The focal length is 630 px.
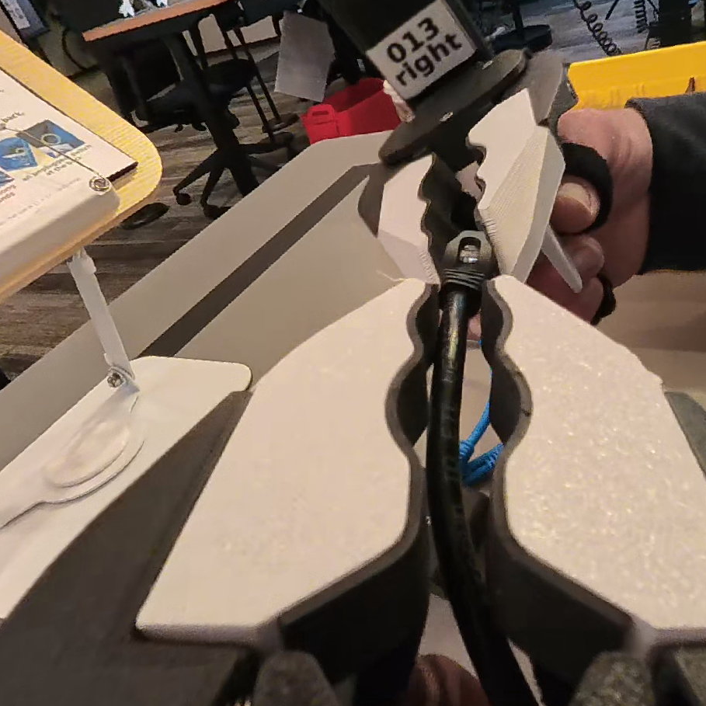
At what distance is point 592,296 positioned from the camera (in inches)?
9.92

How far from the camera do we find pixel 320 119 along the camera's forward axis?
290.3 cm

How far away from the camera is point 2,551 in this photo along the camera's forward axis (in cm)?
47.0

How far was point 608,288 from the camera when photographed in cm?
27.1

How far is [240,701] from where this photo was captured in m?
0.064

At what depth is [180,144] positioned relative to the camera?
455.6 centimetres

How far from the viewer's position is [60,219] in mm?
425

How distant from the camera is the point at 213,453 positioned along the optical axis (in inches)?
3.47
